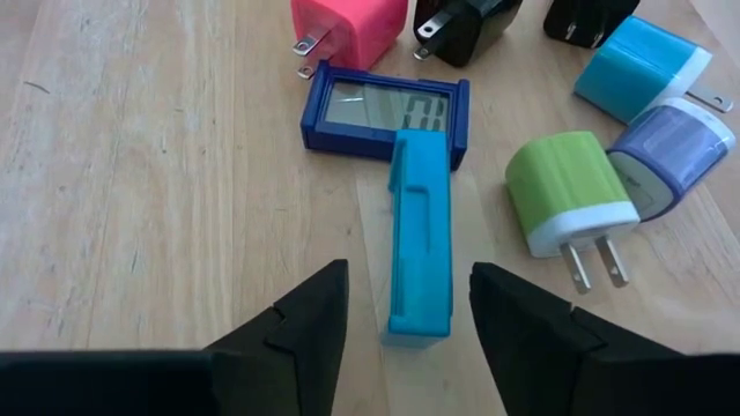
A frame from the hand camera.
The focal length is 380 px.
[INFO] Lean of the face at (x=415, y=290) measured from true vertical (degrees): 88
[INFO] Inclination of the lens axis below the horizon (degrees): 65
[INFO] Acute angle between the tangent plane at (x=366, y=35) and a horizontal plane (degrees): 84
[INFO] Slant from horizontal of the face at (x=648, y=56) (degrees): 14
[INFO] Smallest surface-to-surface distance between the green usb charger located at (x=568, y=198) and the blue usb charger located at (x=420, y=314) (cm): 2.9
